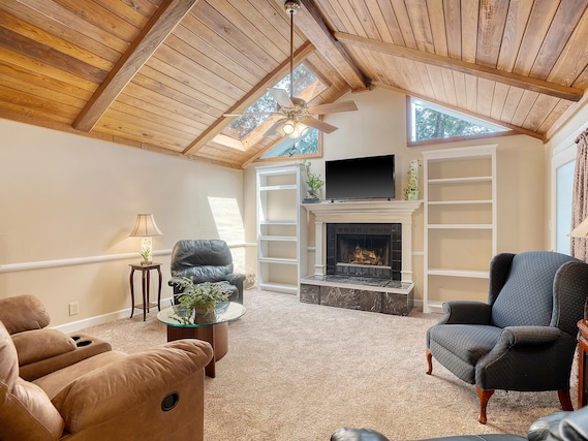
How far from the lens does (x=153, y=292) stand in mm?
4781

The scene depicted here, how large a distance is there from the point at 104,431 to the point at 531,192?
16.3 ft

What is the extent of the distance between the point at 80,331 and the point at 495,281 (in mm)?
4412

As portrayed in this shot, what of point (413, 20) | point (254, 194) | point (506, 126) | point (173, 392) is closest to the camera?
point (173, 392)

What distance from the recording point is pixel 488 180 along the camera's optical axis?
434 centimetres

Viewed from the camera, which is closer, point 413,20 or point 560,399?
point 560,399

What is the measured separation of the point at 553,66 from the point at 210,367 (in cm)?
354

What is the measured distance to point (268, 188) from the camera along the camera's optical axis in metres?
5.78

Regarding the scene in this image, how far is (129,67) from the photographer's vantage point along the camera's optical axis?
319cm

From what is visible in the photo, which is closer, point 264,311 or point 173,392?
point 173,392

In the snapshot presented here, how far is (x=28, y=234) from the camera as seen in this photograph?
3484mm

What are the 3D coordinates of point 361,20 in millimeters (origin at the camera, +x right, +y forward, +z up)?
(611, 3001, 1821)

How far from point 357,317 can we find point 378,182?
1.99 m

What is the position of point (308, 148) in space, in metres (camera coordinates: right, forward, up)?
(0.25, 5.76, 1.26)

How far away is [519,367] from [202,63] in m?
3.94

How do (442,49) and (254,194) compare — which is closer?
(442,49)

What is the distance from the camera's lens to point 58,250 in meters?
3.72

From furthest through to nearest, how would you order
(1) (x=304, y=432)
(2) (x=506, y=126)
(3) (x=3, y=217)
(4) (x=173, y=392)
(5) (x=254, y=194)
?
(5) (x=254, y=194)
(2) (x=506, y=126)
(3) (x=3, y=217)
(1) (x=304, y=432)
(4) (x=173, y=392)

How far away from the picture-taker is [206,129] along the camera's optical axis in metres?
4.86

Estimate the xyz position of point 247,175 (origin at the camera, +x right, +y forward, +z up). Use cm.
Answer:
(-90, 641, 88)

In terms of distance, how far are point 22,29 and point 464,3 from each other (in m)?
3.31

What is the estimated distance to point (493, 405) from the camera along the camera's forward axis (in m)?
2.29

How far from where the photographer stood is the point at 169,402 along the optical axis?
1508 millimetres
